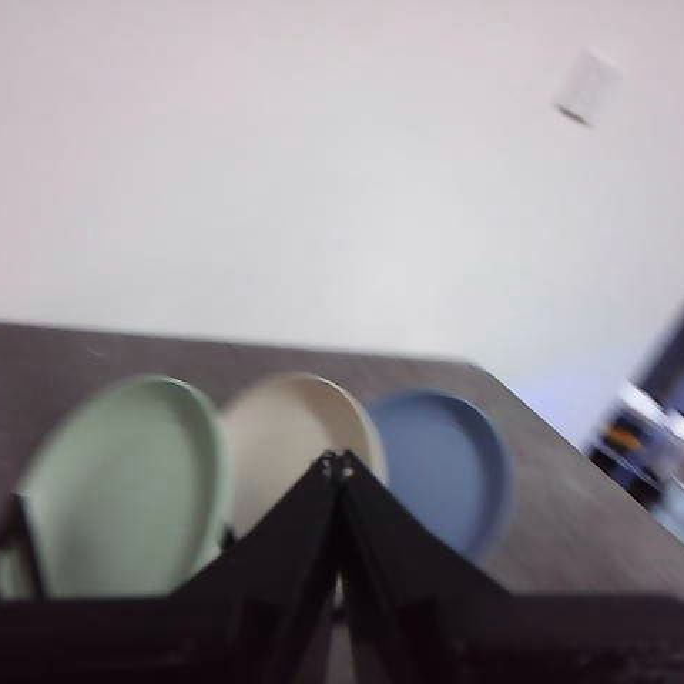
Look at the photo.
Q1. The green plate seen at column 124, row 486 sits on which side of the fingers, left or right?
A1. Left.

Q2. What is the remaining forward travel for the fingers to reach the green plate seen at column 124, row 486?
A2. 28.4 centimetres.

